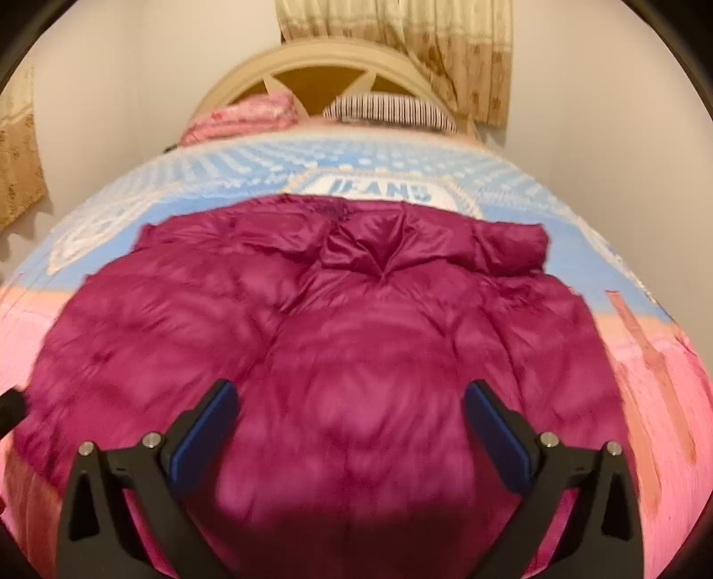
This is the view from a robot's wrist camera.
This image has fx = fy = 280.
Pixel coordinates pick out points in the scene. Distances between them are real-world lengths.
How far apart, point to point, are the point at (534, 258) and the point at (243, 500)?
23.1 cm

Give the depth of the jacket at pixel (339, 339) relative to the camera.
13.3 cm

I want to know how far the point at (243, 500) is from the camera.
7.8 cm

